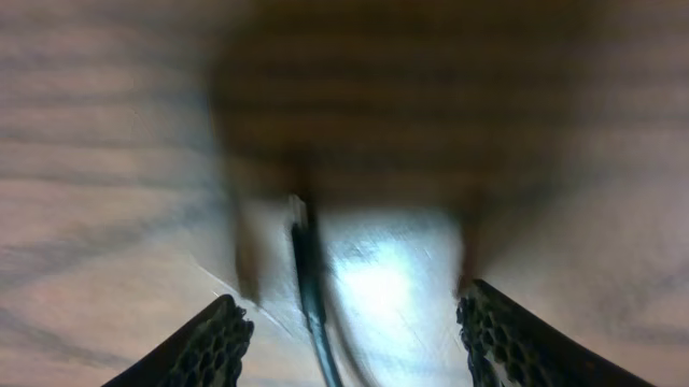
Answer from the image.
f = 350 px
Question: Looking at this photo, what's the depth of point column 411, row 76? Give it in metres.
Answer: 0.076m.

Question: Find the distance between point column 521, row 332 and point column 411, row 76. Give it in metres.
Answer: 0.057m.

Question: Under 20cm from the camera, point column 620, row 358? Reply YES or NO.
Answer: YES.

